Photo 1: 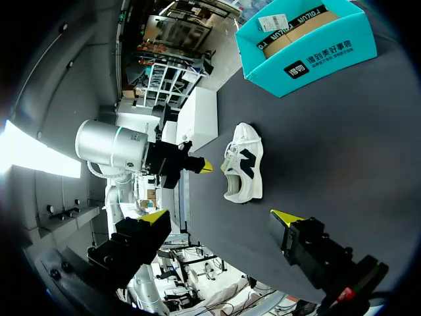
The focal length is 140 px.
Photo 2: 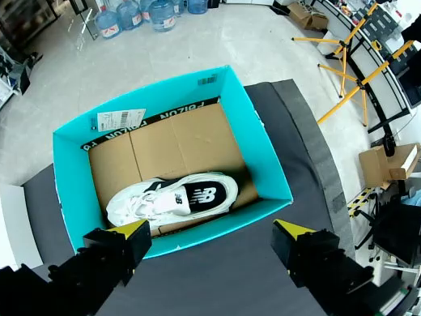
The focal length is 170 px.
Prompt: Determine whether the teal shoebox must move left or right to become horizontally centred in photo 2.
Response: right

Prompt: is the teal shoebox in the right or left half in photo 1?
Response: right

